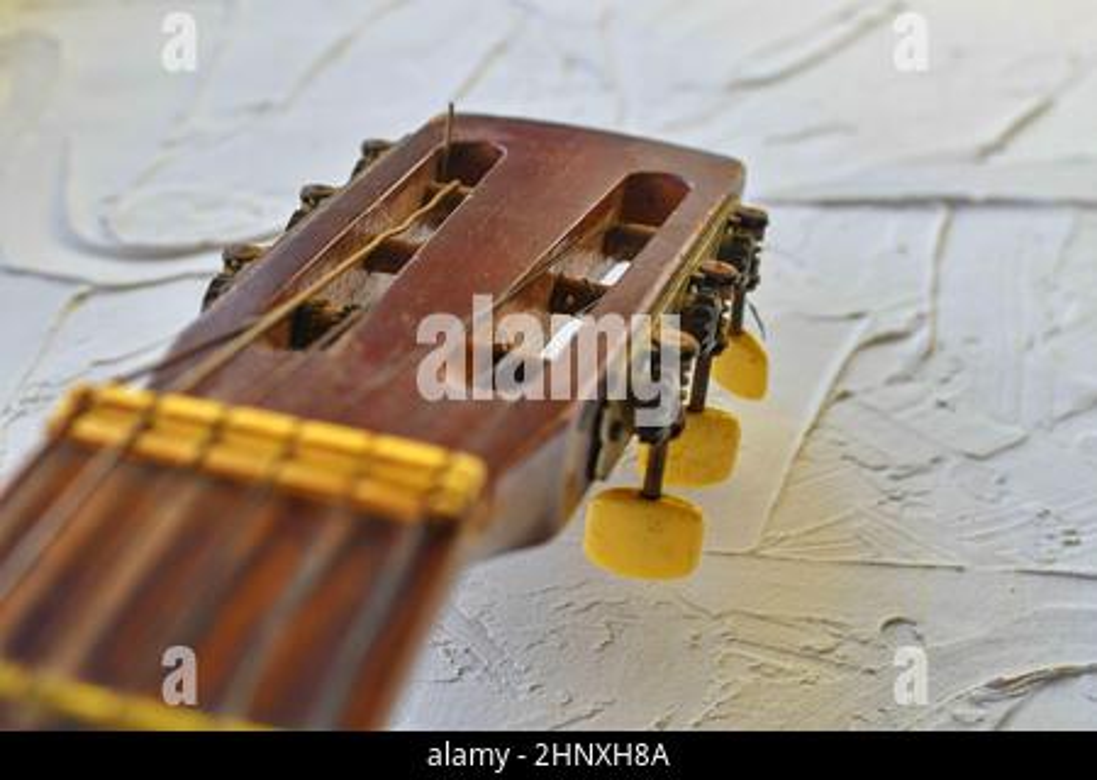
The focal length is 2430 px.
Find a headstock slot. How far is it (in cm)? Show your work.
Location: (388, 249)
Edges: (274, 347), (486, 142)
Span in the image = √((486 − 274)² + (347 − 142)²) = 295 px
Physical span ≈ 4.6 cm
Depth = focal length × physical span / span in the image = 2430 × 4.6 / 295 = 37.9 cm
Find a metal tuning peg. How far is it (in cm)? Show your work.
Location: (647, 508)
Edges: (637, 576), (674, 332)
Span in the image = √((674 − 637)² + (576 − 332)²) = 247 px
Physical span ≈ 3.9 cm
Depth = focal length × physical span / span in the image = 2430 × 3.9 / 247 = 38.4 cm
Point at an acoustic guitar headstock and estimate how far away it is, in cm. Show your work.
Location: (508, 315)
Edges: (210, 286), (761, 349)
Span in the image = √((761 − 210)² + (349 − 286)²) = 555 px
Physical span ≈ 8.4 cm
Depth = focal length × physical span / span in the image = 2430 × 8.4 / 555 = 36.8 cm
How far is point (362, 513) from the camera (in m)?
0.308
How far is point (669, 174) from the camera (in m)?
0.405
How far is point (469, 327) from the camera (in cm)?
35.1
